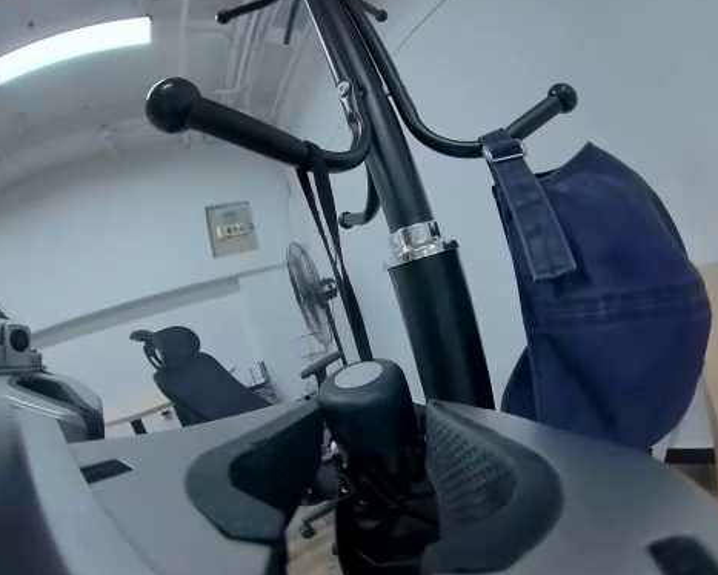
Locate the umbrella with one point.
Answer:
[371, 422]

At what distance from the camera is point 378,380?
3.84 inches

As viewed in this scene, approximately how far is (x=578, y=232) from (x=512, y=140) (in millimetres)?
73

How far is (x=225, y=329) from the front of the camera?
2170mm

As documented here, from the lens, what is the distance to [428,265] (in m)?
0.138

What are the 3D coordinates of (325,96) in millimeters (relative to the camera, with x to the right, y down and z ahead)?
(-290, -1578, 1593)

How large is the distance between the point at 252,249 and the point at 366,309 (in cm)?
144.6

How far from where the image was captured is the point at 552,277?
0.274 feet

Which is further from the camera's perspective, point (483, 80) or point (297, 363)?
point (297, 363)

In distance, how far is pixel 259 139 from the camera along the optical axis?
0.287ft

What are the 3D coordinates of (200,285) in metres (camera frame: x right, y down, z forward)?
(-1.590, -0.021, 2.094)

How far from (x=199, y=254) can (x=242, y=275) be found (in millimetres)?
492

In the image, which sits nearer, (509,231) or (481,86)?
(509,231)

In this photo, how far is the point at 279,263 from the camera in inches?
98.28

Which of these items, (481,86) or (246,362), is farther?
(246,362)

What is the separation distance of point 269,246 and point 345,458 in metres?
2.617

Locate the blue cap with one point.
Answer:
[609, 306]

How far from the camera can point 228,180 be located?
7.516 ft

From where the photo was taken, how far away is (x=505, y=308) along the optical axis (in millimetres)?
891
